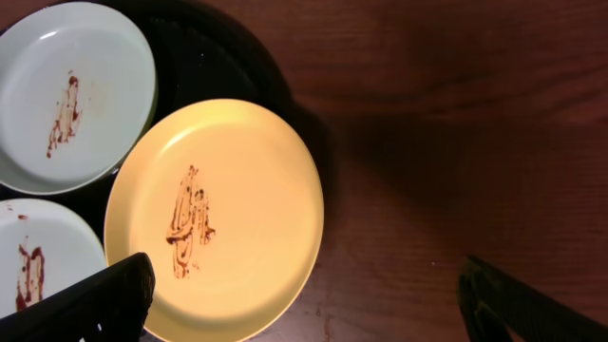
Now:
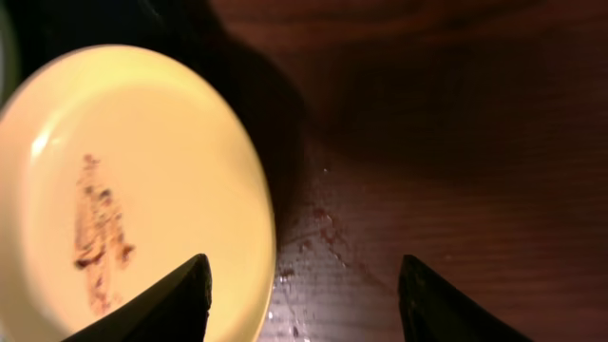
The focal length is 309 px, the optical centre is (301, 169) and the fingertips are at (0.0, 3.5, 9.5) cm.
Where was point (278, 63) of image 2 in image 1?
[325, 122]
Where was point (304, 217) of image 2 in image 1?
[334, 225]
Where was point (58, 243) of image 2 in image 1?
[158, 226]
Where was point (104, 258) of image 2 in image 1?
[191, 237]
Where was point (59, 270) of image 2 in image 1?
[155, 245]
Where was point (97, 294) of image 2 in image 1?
[180, 262]
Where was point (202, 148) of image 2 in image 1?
[273, 169]
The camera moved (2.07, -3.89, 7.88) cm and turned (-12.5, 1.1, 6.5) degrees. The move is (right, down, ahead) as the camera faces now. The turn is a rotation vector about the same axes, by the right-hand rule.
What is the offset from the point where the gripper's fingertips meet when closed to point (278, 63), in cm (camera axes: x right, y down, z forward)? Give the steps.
Same point in image 1: (325, 122)
Lens distortion: small
Without the rotation = (325, 122) rotated by (12.5, -1.1, -6.5) degrees = (311, 47)
Disparity in x = 311 - 278 = 33 px
Pixels from centre = 311 - 301 = 10 px
Depth = (focal length × move right - pixels from centre × move ahead) / disparity = (309 × 2.07 - 10 × 7.88) / 33 = (639.63 - 78.8) / 33 = 560.83 / 33 = 17.0 cm
Right of the camera = (x - centre x) × depth / focal length = (278 - 301) × 17.0 / 309 = -1.3 cm
Down from the camera = (y - centre y) × depth / focal length = (63 - 169) × 17.0 / 309 = -5.8 cm
Offset = (right, down, depth) - fingertips = (-1.3, -5.8, 17.0) - (0.0, 3.5, 9.5) = (-1.3, -9.3, 7.5) cm
Is that point where the fingertips would close? no
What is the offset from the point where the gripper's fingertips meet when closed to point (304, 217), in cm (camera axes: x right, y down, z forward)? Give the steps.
Same point in image 1: (334, 225)
Lens distortion: small
Without the rotation = (334, 225) rotated by (12.5, -1.1, -6.5) degrees = (330, 153)
Disparity in y = 153 - 217 = -64 px
Pixels from centre = 153 - 169 = -16 px
Depth = (focal length × move down - pixels from centre × move ahead) / disparity = (309 × (-3.89) - (-16) × 7.88) / (-64) = (-1202.01 - (-126.08)) / (-64) = -1075.93 / (-64) = 16.8 cm
Right of the camera = (x - centre x) × depth / focal length = (304 - 301) × 16.8 / 309 = 0.2 cm
Down from the camera = (y - centre y) × depth / focal length = (217 - 169) × 16.8 / 309 = 2.6 cm
Offset = (right, down, depth) - fingertips = (0.2, 2.6, 16.8) - (0.0, 3.5, 9.5) = (0.2, -0.9, 7.3) cm
Is that point where the fingertips would close? no
